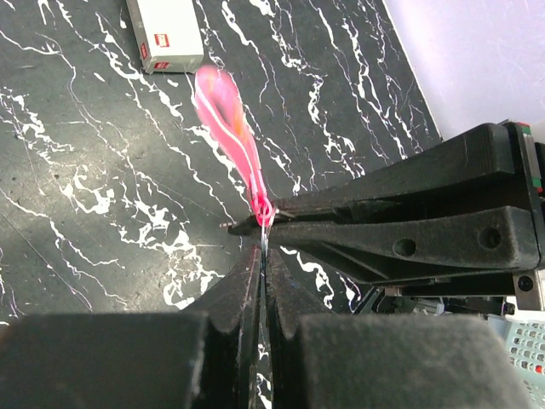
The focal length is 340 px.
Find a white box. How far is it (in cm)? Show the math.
Pixel: (165, 25)
Edge pixels: (135, 36), (199, 35)
Apparent size = sqrt((199 - 135)^2 + (36 - 35)^2) = 64 px
Real size ≈ 5.9 cm
Distance from the camera = focal length * real size / apparent size = 340 * 5.9 / 64 = 31.3 cm
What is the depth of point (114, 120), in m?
0.31
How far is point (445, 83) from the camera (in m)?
0.59
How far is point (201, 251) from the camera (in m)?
0.35
